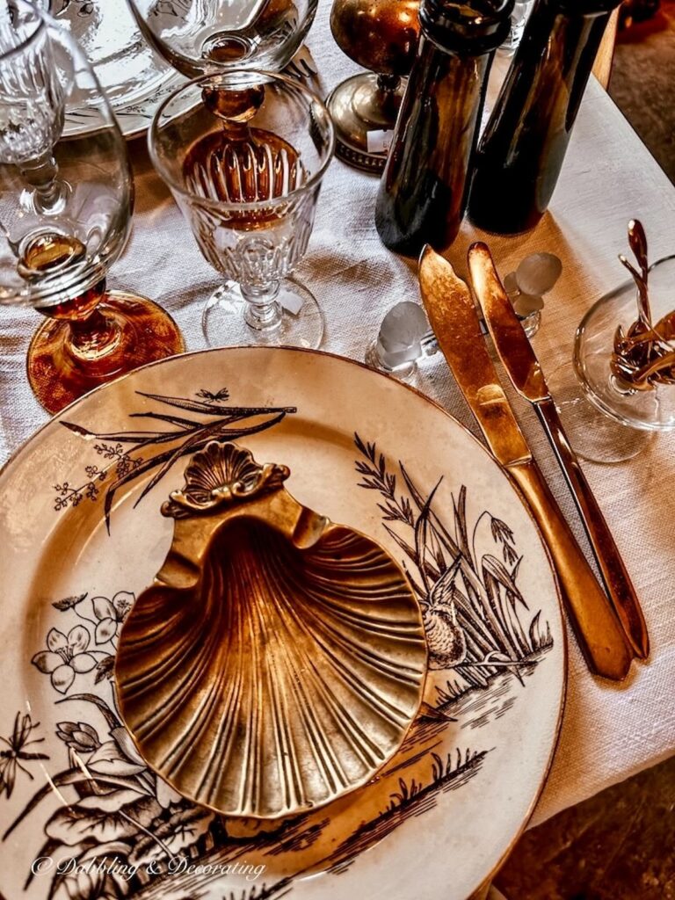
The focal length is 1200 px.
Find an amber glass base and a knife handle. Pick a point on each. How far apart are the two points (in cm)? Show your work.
Amber glass base: pixel (96, 355), depth ≈ 57.7 cm
Knife handle: pixel (598, 534), depth ≈ 53.0 cm
Gap across the image ≈ 24.5 cm
Depth gap = 57.7 − 53.0 = 4.7 cm
Total distance = √(gap across the image² + depth gap²) = √(24.5² + 4.7²) = 24.9 cm
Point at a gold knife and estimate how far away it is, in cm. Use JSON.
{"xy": [520, 462], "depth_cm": 54.3}
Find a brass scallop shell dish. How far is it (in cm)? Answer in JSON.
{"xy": [266, 646], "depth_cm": 50.2}
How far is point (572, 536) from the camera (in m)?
0.528
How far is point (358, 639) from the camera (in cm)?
50.1
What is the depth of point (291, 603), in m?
0.508
